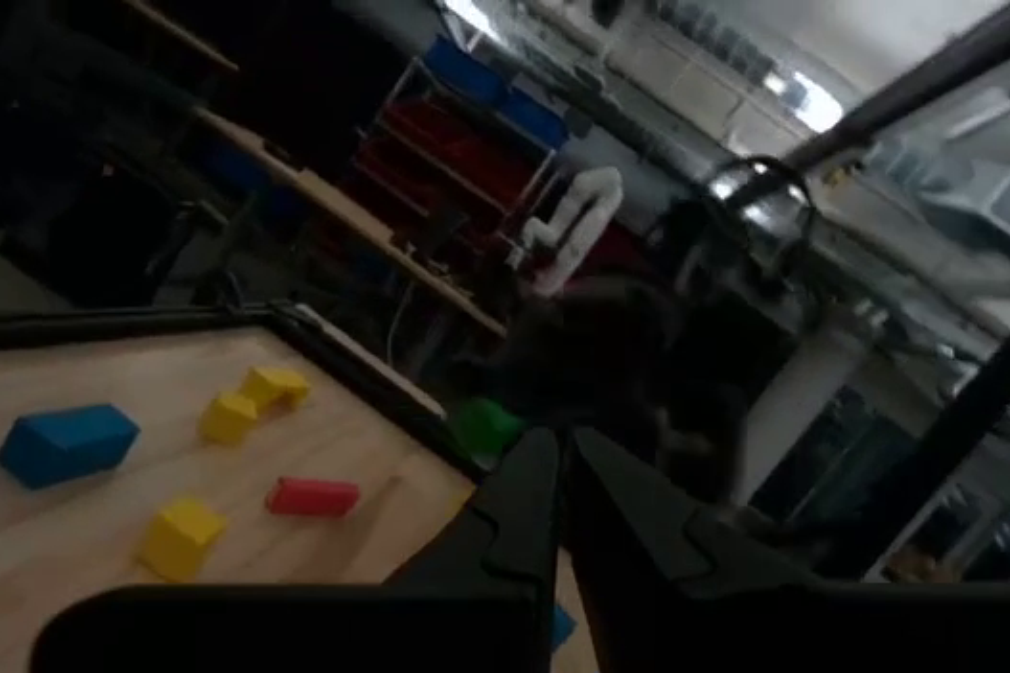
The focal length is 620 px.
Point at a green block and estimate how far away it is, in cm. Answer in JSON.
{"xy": [483, 424], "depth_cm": 33.0}
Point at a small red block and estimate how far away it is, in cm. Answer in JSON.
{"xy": [299, 497], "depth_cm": 46.1}
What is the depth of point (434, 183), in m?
3.71
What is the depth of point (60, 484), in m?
0.35
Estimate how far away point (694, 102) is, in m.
3.90
